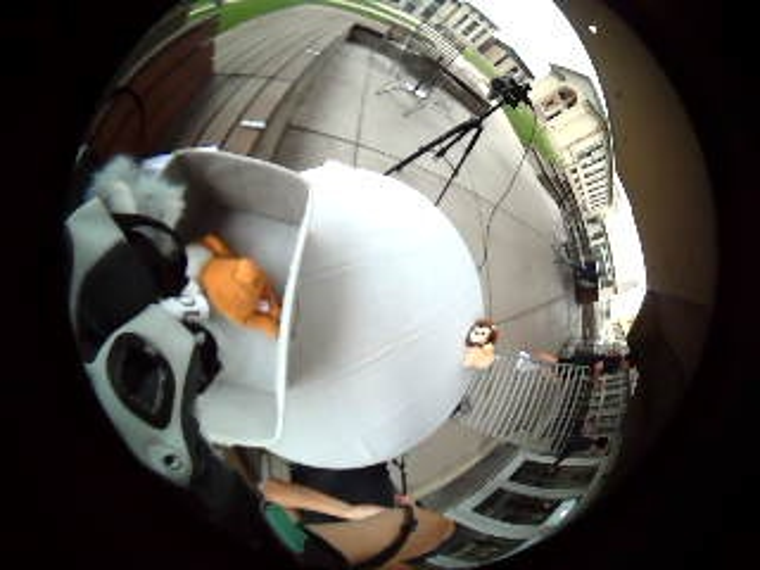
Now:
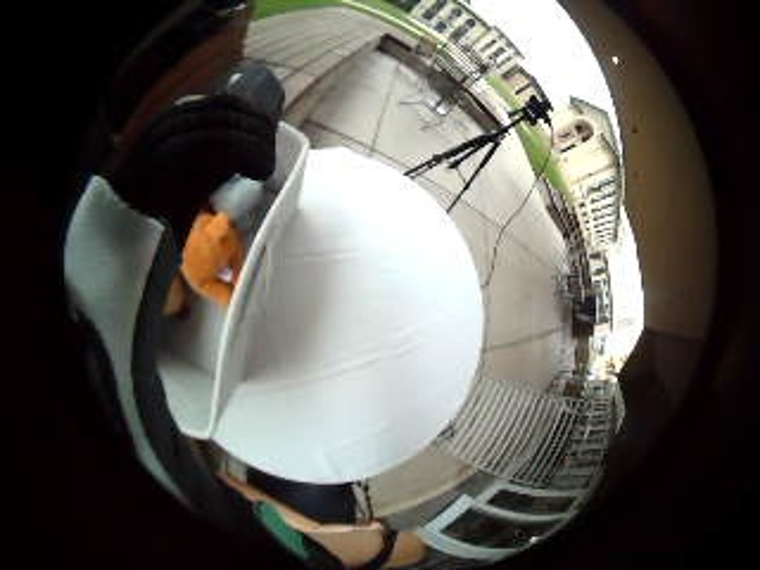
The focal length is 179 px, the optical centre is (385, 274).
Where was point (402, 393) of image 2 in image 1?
[419, 375]
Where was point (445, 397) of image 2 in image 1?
[456, 375]
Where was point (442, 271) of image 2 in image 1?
[441, 265]
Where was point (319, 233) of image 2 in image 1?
[329, 250]
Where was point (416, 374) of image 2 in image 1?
[429, 357]
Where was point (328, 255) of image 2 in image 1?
[341, 267]
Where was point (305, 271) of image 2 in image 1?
[323, 286]
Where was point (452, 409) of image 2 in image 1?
[465, 385]
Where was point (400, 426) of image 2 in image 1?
[420, 404]
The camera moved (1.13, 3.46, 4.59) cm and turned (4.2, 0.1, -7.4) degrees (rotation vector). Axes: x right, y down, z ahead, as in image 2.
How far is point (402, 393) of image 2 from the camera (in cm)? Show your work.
In image 1: (419, 375)
Lens distortion: too large to triangulate
Estimated depth: about 33.8 cm
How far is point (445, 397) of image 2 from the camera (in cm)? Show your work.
In image 1: (456, 375)
Lens distortion: too large to triangulate
Estimated depth: about 38.7 cm
